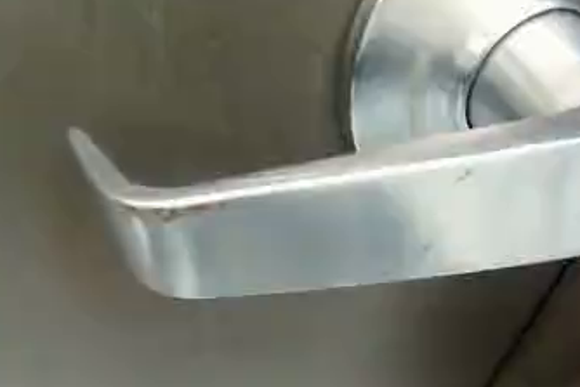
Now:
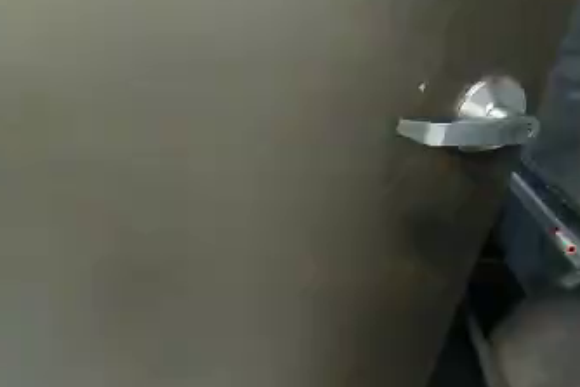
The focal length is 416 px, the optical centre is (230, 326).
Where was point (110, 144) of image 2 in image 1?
out of view
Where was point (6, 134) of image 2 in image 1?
out of view
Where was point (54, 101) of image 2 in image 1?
out of view
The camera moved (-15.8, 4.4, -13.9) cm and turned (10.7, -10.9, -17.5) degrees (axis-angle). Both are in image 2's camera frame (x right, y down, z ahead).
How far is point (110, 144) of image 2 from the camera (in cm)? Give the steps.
In image 1: out of view, so can't triangulate
Depth by eye ≈ 43.7 cm
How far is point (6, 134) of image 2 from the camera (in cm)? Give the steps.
In image 1: out of view, so can't triangulate
Depth by eye ≈ 41.4 cm
